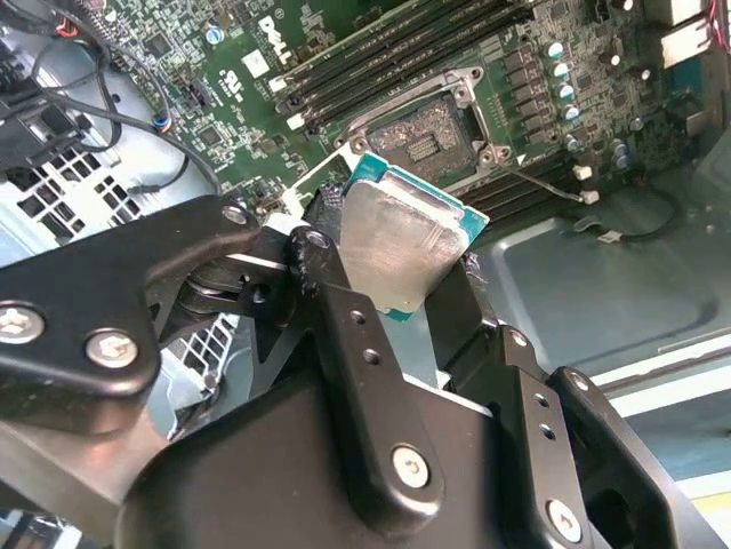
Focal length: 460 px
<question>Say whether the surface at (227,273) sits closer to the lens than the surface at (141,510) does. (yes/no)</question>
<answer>no</answer>
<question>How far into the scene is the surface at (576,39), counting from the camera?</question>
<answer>0.262 m</answer>
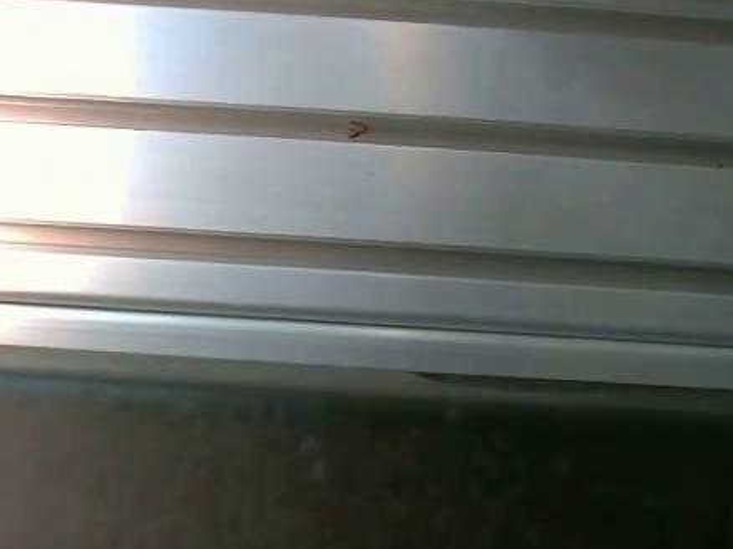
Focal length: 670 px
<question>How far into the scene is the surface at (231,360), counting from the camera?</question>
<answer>0.208 m</answer>
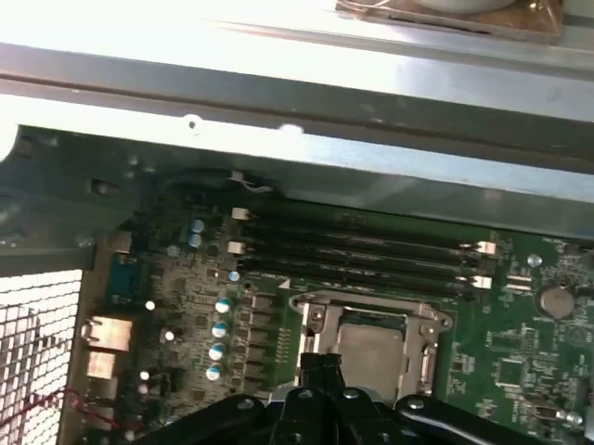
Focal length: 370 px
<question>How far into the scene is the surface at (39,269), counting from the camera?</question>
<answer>0.161 m</answer>
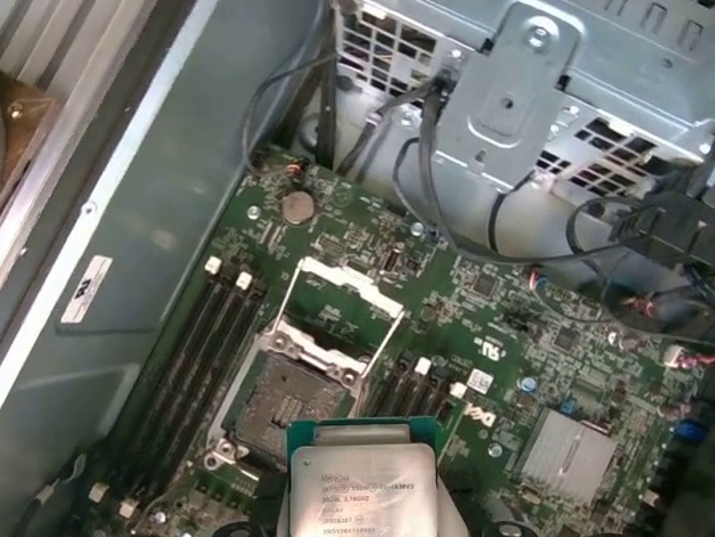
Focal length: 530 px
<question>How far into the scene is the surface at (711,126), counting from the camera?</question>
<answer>0.253 m</answer>
